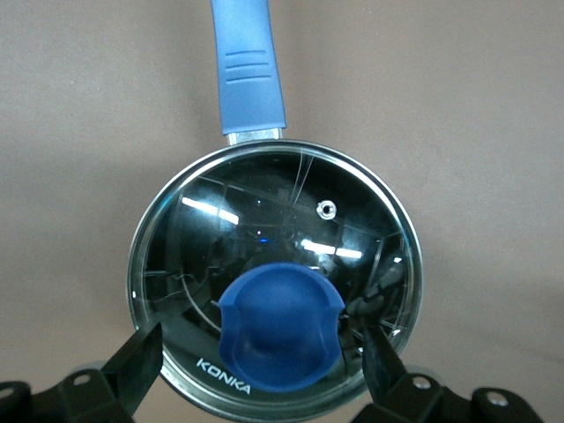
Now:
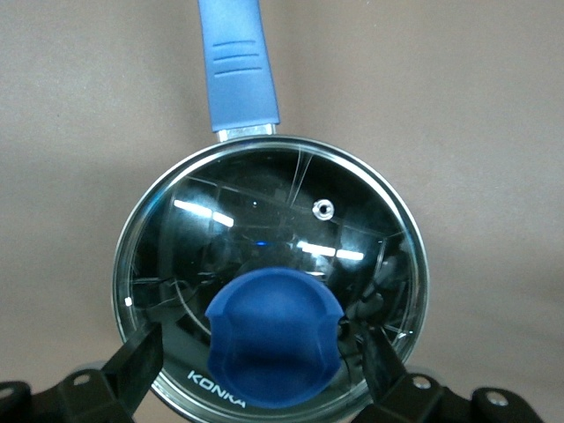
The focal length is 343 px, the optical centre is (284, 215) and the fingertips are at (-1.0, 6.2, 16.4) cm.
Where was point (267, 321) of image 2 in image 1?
[274, 312]
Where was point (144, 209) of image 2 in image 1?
[158, 206]
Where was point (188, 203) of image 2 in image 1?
[199, 201]
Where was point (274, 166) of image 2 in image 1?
[280, 167]
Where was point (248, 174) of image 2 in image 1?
[253, 175]
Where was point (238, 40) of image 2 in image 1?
[249, 50]
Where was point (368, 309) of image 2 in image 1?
[369, 308]
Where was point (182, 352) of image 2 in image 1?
[189, 343]
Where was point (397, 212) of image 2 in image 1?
[394, 214]
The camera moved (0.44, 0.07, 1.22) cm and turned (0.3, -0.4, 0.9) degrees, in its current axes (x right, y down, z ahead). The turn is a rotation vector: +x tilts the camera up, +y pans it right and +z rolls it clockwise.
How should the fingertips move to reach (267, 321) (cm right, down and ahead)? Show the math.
Same point in image 1: (274, 312)
Lens distortion: small
Without the rotation = (274, 312) rotated by (-0.3, 0.4, -0.9) degrees = (278, 314)
Parallax in x = 278 - 267 = 11 px
Pixels from centre = 278 - 284 = -6 px
Depth = (focal length × move right - pixels from centre × move ahead) / parallax = (343 × 0.44 - (-6) × 1.22) / 11 = (150.92 - (-7.32)) / 11 = 158.24 / 11 = 14.4 cm
Right of the camera = (x - centre x) × depth / focal length = (267 - 284) × 14.4 / 343 = -0.7 cm
Down from the camera = (y - centre y) × depth / focal length = (321 - 215) × 14.4 / 343 = 4.5 cm
Offset = (right, down, depth) - fingertips = (-0.7, 4.5, 14.4) - (-1.0, 6.2, 16.4) = (0.3, -1.7, -2.0) cm
Would closing now pinch that exact spot? no
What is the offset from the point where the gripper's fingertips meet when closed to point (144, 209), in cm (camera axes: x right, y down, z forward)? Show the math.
Same point in image 1: (158, 206)
Lens distortion: small
Without the rotation = (158, 206) rotated by (-0.3, 0.4, -0.9) degrees = (161, 210)
Parallax in x = 161 - 144 = 17 px
Pixels from centre = 161 - 284 = -123 px
Depth = (focal length × move right - pixels from centre × move ahead) / parallax = (343 × 0.44 - (-123) × 1.22) / 17 = (150.92 - (-150.06)) / 17 = 300.98 / 17 = 17.7 cm
Right of the camera = (x - centre x) × depth / focal length = (144 - 284) × 17.7 / 343 = -7.2 cm
Down from the camera = (y - centre y) × depth / focal length = (209 - 215) × 17.7 / 343 = -0.3 cm
Offset = (right, down, depth) - fingertips = (-7.2, -0.3, 17.7) - (-1.0, 6.2, 16.4) = (-6.2, -6.5, 1.3) cm
Would closing now pinch that exact spot? no
